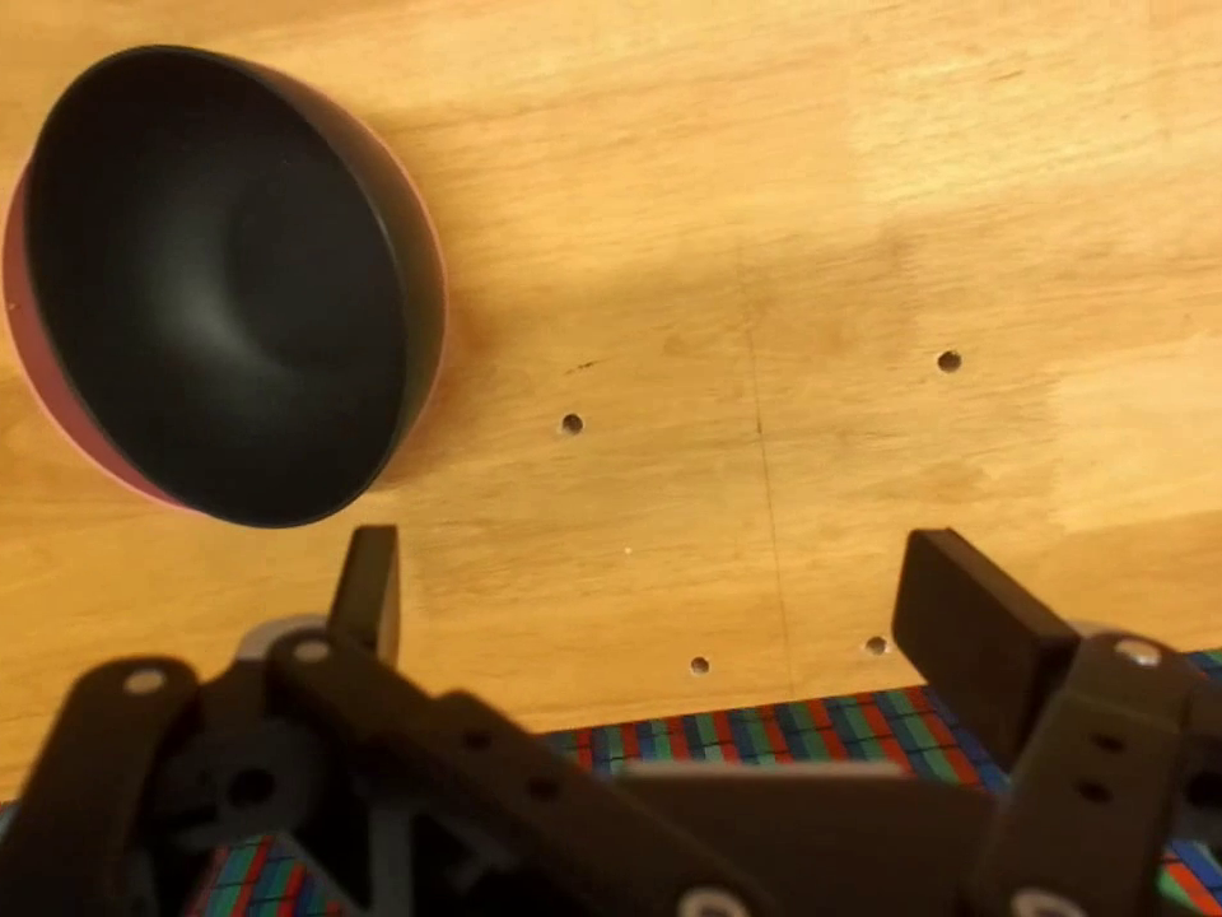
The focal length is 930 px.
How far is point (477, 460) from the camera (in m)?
0.424
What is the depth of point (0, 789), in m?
0.501
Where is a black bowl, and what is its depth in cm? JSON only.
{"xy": [234, 259], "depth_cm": 39.9}
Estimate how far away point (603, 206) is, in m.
0.387
